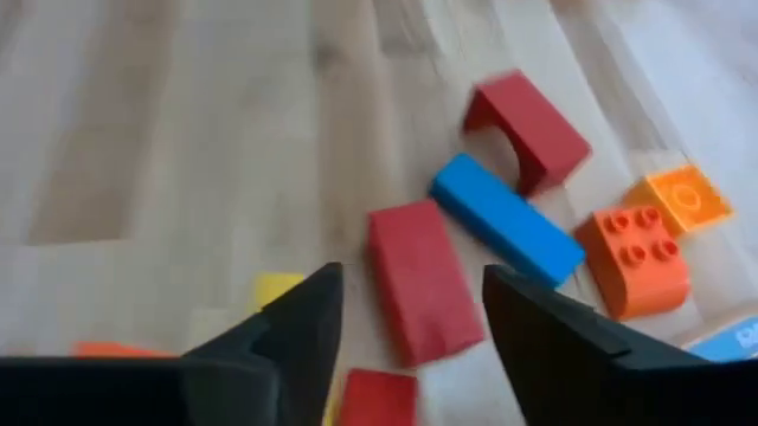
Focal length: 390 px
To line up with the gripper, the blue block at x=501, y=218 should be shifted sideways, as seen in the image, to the left.
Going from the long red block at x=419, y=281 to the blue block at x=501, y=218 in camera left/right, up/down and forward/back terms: 4 cm right, 2 cm up and 3 cm forward.
